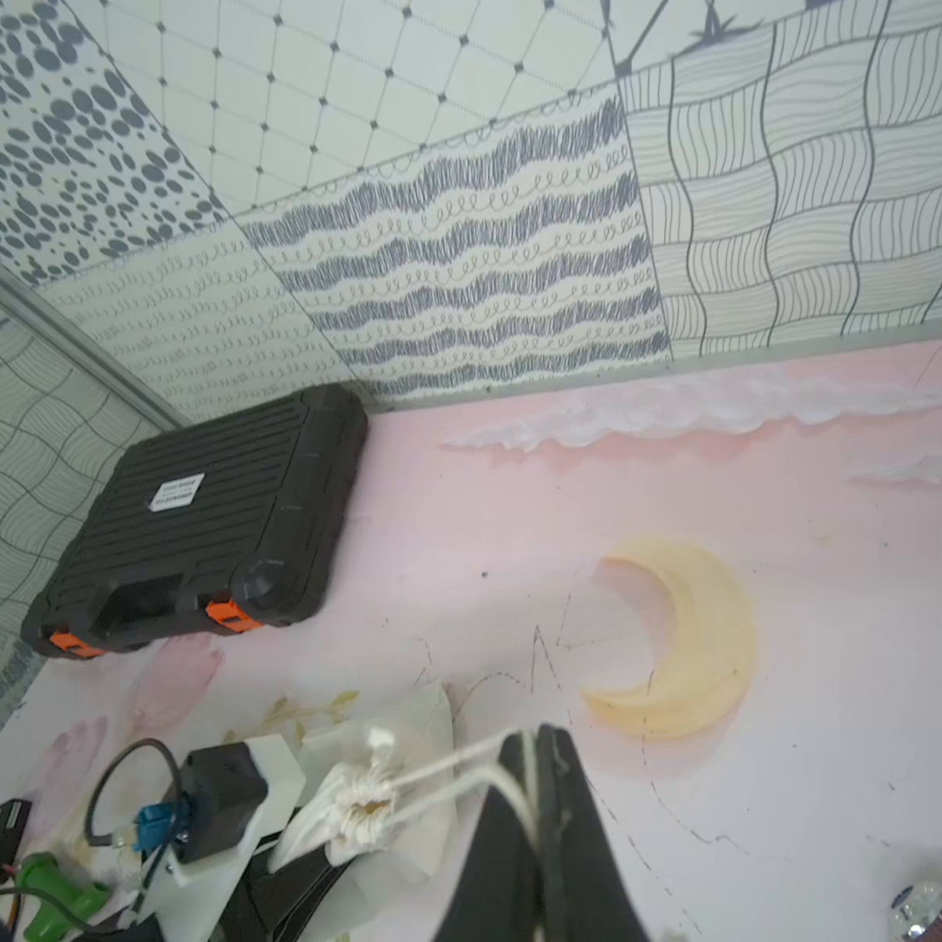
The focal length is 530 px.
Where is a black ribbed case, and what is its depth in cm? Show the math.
Pixel: (207, 523)
Opposite edges: (43, 587), (353, 490)
Size in pixels = sqrt((353 - 43)^2 + (587 - 490)^2) = 325 px
True size: about 37.7 cm
Depth = focal length * true size / size in pixels = 530 * 37.7 / 325 = 61.5 cm
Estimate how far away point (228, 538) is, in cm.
55.3
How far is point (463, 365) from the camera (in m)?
0.666
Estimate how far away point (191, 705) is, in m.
0.543
